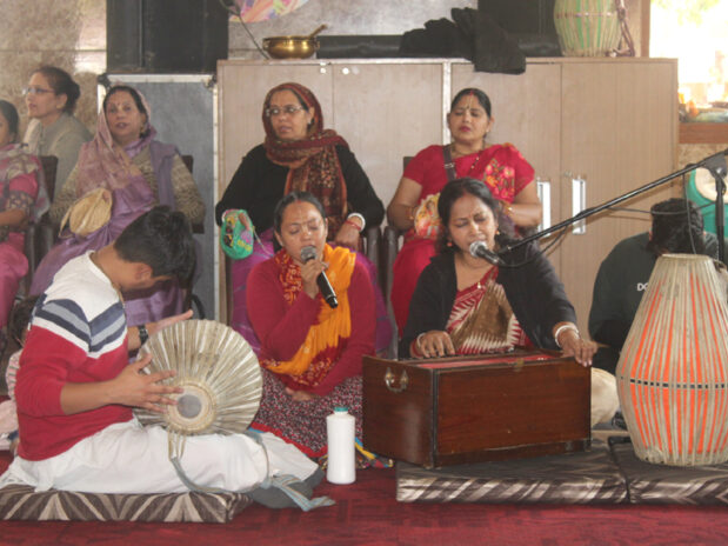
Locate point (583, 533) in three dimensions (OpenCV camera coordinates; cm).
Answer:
(57, 68, 256)

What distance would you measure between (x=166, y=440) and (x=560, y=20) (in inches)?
142

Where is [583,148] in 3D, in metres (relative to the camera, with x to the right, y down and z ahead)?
(1.18, -0.67, 5.31)

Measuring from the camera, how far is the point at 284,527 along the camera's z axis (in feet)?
8.62

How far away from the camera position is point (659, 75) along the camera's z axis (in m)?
5.28

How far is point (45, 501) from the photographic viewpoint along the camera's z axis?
8.70 ft

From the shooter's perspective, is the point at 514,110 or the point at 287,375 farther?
the point at 514,110

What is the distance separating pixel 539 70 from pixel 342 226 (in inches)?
63.7

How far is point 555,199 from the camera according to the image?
531cm

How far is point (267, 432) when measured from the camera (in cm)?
329

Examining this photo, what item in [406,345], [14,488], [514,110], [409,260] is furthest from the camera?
[514,110]

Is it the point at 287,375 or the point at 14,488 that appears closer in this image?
the point at 14,488

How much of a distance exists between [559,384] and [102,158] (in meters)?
2.93

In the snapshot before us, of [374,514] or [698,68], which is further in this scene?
[698,68]

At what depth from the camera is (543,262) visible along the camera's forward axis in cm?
343

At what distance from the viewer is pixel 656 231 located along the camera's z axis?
397 cm

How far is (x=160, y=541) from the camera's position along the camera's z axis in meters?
2.51

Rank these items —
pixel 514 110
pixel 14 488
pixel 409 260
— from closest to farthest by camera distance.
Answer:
pixel 14 488, pixel 409 260, pixel 514 110

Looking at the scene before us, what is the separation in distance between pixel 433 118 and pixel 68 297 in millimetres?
3147

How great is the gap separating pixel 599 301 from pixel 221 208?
5.92 ft

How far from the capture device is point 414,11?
20.0ft

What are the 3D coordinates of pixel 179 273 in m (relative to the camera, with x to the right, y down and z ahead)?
(-0.51, 0.00, 2.71)

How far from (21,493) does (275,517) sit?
27.1 inches
